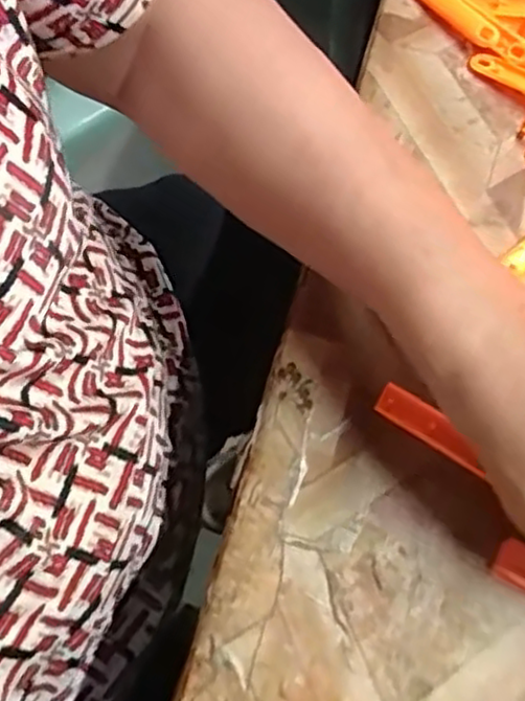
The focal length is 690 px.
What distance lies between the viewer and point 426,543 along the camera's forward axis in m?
0.306

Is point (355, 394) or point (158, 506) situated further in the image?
point (158, 506)

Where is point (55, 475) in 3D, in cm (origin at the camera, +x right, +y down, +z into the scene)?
(-8.0, 4.5, 28.3)

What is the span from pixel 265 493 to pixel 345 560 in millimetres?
41

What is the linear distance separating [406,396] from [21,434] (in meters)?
0.161

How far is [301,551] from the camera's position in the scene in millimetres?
304

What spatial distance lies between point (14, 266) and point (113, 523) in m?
0.128

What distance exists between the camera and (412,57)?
0.371 m

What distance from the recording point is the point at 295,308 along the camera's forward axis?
324mm

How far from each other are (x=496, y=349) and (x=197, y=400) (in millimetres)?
234

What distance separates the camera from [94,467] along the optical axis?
11.70 inches

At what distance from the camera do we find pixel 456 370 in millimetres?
244

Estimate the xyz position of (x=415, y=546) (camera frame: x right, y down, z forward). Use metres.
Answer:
(0.062, 0.076, 0.306)

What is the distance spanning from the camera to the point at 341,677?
294 millimetres

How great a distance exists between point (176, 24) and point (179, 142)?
0.180ft

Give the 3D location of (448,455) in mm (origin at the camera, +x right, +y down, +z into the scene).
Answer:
(79, 42, 313)

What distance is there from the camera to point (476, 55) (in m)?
0.368

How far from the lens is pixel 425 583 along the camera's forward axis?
30.3cm

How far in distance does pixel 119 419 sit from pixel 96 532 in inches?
1.76
